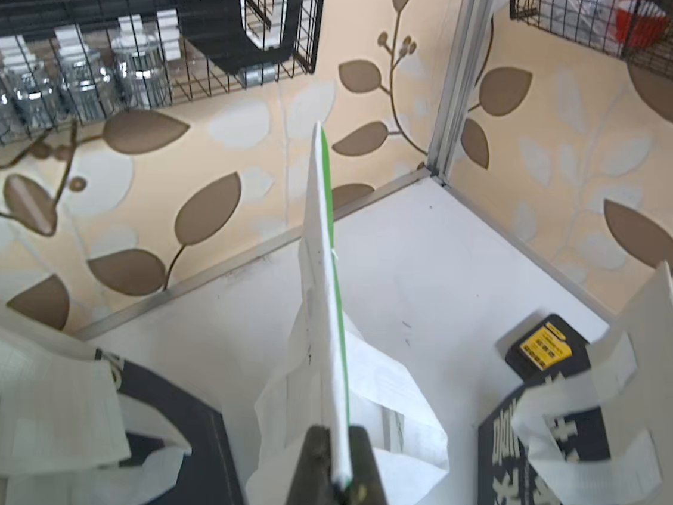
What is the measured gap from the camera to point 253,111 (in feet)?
1.56

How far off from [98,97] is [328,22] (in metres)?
0.32

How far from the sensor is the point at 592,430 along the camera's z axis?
0.914 feet

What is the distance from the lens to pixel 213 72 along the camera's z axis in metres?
0.26

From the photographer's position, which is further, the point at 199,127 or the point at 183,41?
the point at 199,127

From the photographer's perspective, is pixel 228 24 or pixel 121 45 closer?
pixel 121 45

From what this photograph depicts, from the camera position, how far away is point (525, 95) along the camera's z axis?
57.4 cm

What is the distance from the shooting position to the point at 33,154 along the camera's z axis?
0.37 m

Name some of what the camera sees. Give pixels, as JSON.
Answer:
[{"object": "green-and-white bag", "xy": [322, 267]}]

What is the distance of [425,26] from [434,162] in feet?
0.80

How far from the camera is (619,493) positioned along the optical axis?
0.24 meters

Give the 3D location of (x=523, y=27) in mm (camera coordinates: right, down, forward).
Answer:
(261, -295, 536)

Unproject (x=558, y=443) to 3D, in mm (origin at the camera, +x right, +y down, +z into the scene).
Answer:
(158, 126, 294)

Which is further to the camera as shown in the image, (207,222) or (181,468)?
(207,222)

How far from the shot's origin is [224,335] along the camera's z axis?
0.50m

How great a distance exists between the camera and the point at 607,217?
0.55 meters

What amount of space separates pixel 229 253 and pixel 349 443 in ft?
1.74

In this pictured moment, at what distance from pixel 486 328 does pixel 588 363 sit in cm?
21.4
